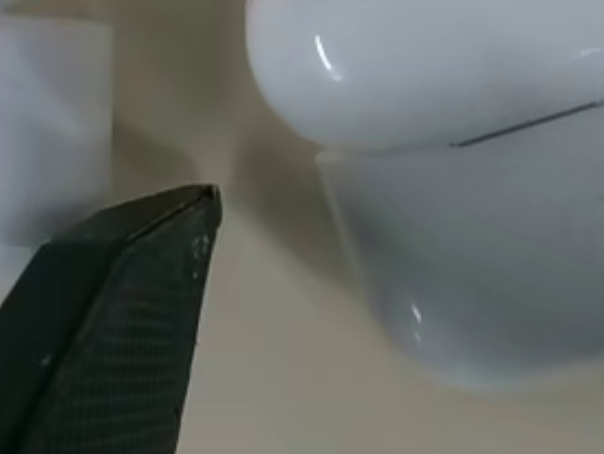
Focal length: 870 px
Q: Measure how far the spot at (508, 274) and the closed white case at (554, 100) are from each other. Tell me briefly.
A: My estimate is 1.8 cm.
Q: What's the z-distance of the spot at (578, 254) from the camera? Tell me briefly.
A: That's 8.2 cm.
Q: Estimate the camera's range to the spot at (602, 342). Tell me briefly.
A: Maybe 8.4 cm.
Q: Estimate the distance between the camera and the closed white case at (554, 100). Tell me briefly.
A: 7.7 cm.
